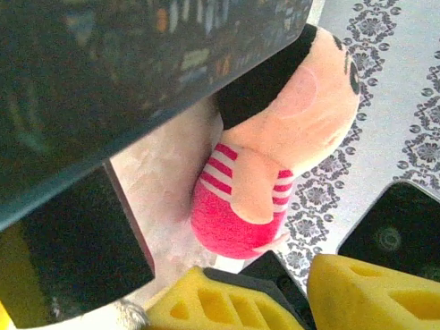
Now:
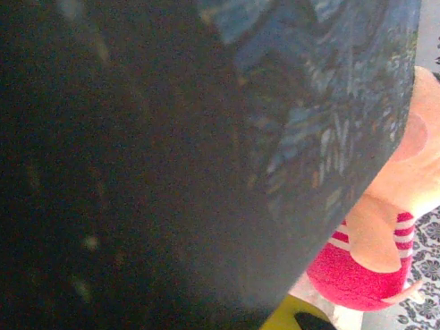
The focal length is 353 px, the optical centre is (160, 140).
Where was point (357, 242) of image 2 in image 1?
[238, 195]
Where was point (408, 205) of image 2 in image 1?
[289, 162]
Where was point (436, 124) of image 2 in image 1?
[326, 85]
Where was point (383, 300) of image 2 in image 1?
[253, 250]
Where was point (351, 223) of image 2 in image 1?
[236, 174]
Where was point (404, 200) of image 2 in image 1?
[287, 157]
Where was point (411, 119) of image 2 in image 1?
[305, 76]
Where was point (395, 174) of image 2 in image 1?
[283, 131]
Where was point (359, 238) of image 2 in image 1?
[241, 191]
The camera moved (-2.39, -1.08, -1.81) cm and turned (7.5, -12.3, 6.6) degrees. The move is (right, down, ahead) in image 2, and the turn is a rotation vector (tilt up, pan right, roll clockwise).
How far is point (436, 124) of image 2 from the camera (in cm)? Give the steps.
Match in image 1: (326, 85)
Lens distortion: too large to triangulate
Depth ≈ 19.6 cm
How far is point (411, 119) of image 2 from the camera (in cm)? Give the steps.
Match in image 1: (305, 76)
Lens distortion: small
With the camera's turn undone = (305, 76) rotated by (-7.5, 12.3, -6.6) degrees = (393, 96)
Parallax in y = 96 − 119 = -23 px
Pixels from centre = 96 − 140 = -44 px
Depth = (focal length × move down − pixels from centre × move ahead) ÷ parallax = (353 × (-1.08) − (-44) × (-1.81)) ÷ (-23) = (-381.24 − 79.64) ÷ (-23) = -460.88 ÷ (-23) = 20.0 cm
